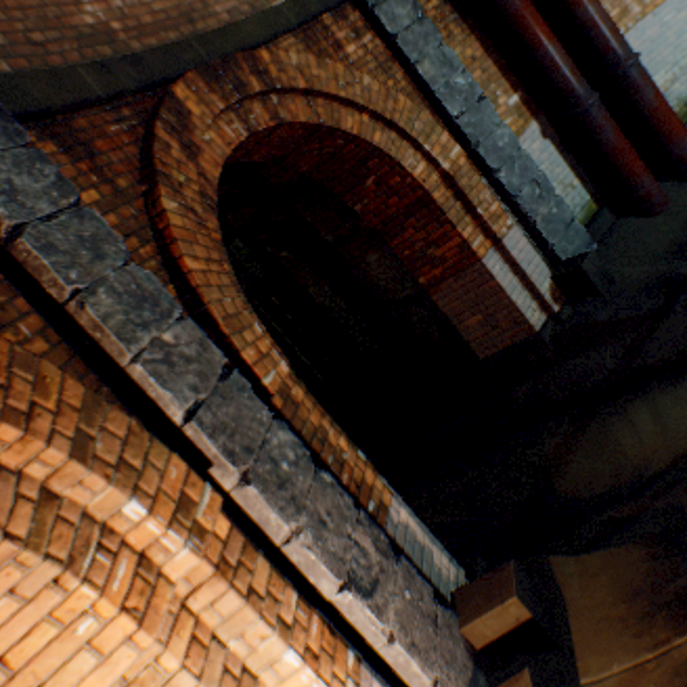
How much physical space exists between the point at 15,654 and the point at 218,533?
84cm

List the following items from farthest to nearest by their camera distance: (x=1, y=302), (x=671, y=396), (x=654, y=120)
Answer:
1. (x=654, y=120)
2. (x=671, y=396)
3. (x=1, y=302)

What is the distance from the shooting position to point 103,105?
461 cm

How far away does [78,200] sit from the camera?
3.65 metres

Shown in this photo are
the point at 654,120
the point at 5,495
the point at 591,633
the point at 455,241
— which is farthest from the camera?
the point at 654,120

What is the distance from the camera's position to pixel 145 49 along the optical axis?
206 inches

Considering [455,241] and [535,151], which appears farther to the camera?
[535,151]

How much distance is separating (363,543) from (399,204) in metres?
4.35

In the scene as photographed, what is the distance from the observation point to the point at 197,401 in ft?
11.5

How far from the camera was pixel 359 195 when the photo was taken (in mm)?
7470

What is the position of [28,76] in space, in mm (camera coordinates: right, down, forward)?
(-1859, -1619, 4006)

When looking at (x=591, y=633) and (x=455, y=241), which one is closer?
(x=591, y=633)

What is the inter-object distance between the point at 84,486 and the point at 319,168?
512cm

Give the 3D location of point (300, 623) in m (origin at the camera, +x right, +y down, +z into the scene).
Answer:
(-0.16, 1.20, 3.28)

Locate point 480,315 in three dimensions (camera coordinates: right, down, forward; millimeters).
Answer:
(1655, -381, 7847)

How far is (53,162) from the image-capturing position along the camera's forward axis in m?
3.63

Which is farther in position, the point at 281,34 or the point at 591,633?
the point at 281,34

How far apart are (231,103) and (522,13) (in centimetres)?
408

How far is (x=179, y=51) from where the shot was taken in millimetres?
5334

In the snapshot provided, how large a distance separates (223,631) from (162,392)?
104 centimetres

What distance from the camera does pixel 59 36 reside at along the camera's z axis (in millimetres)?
4594

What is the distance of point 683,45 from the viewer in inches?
336

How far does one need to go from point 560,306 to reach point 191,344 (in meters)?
5.27
